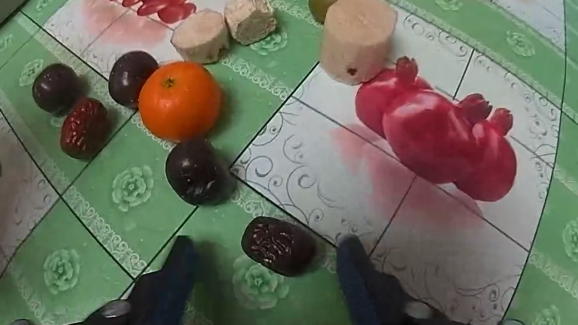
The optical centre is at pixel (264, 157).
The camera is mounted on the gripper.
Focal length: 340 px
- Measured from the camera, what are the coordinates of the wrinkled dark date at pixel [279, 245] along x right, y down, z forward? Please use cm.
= (0.6, 3.0, 11.1)
